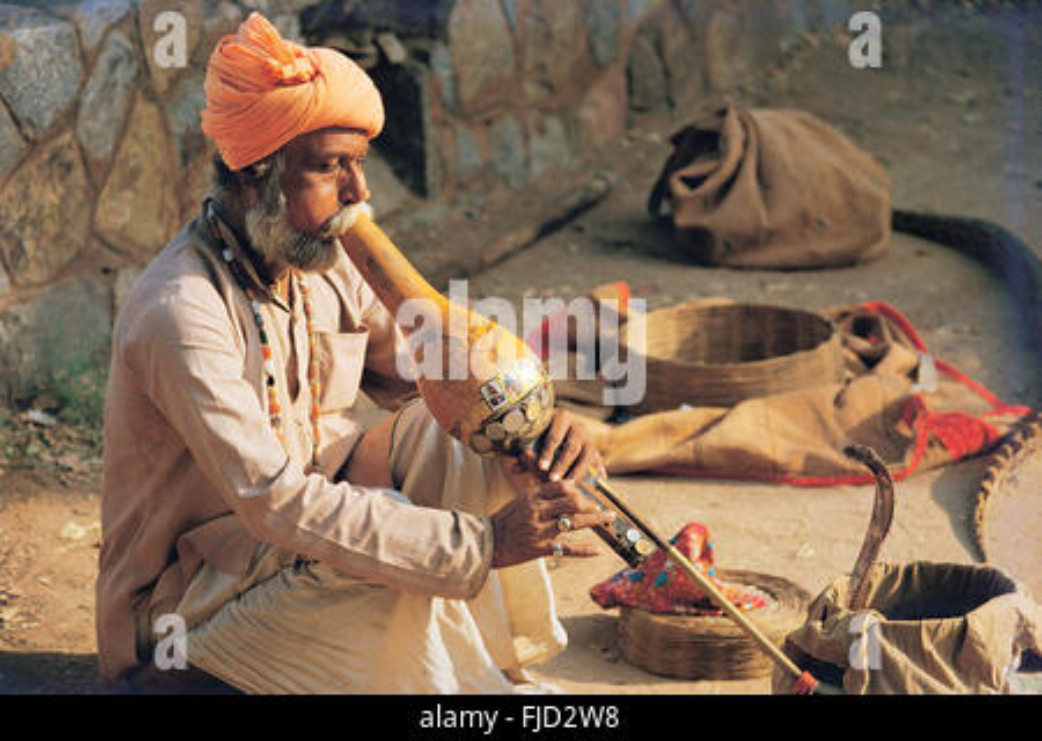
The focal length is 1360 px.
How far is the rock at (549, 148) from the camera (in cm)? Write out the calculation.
Opposite edges: (549, 116), (548, 169)
Physical size ≈ 28.2 cm
Size in pixels = √((549 − 548)² + (169 − 116)²) = 53 px
Distance = focal length × physical size / size in pixels = 1360 × 28.2 / 53 = 723.6 cm
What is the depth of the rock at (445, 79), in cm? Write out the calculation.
Opposite edges: (438, 45), (452, 113)
Physical size ≈ 32.6 cm
Size in pixels = √((452 − 438)² + (113 − 45)²) = 69 px
Distance = focal length × physical size / size in pixels = 1360 × 32.6 / 69 = 642.6 cm
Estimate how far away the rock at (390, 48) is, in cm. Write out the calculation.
Opposite edges: (383, 32), (403, 64)
Physical size ≈ 17.0 cm
Size in pixels = √((403 − 383)² + (64 − 32)²) = 38 px
Distance = focal length × physical size / size in pixels = 1360 × 17.0 / 38 = 608.4 cm
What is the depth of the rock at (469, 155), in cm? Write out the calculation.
Opposite edges: (462, 127), (467, 175)
Physical size ≈ 23.3 cm
Size in pixels = √((467 − 462)² + (175 − 127)²) = 48 px
Distance = focal length × physical size / size in pixels = 1360 × 23.3 / 48 = 660.2 cm
